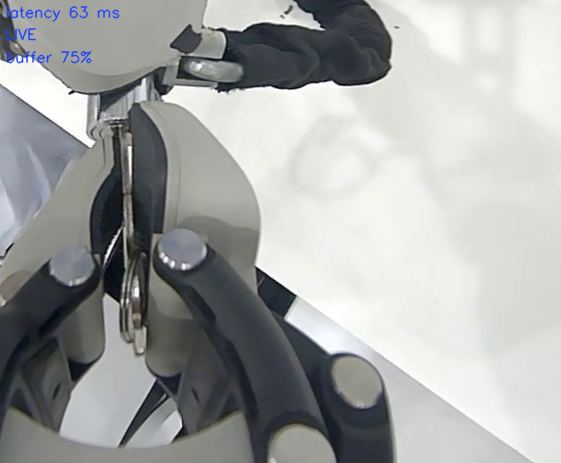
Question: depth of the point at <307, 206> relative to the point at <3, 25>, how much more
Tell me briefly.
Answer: About 11.5 inches.

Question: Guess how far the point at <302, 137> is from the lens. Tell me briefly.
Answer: 15.6 inches or so.

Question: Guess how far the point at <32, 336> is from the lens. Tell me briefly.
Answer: Somewhere near 2.8 inches.

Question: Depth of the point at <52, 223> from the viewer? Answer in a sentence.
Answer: The point at <52, 223> sits about 3.6 inches away.

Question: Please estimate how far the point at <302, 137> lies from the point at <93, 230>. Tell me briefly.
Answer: approx 12.5 inches

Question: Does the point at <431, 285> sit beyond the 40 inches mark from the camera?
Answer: No

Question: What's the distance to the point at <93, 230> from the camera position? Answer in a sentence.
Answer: I'd estimate 3.7 inches.

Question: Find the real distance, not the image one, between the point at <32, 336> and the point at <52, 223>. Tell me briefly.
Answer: Roughly 1.1 inches.

